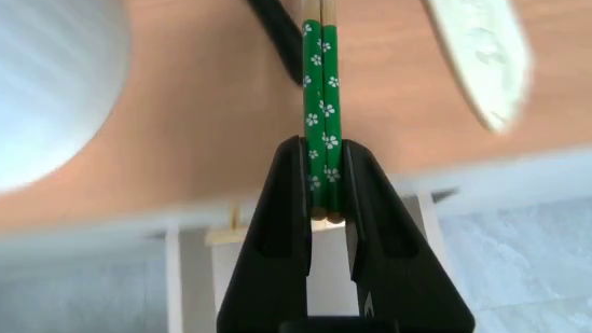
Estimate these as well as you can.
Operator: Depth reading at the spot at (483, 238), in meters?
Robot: 0.907
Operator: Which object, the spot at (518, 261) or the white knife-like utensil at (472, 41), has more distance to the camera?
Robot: spot at (518, 261)
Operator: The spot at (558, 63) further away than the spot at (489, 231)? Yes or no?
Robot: no
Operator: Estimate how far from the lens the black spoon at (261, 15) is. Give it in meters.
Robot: 0.231
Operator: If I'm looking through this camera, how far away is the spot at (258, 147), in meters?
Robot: 0.215
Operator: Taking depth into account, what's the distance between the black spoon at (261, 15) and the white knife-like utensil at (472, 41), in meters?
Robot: 0.134
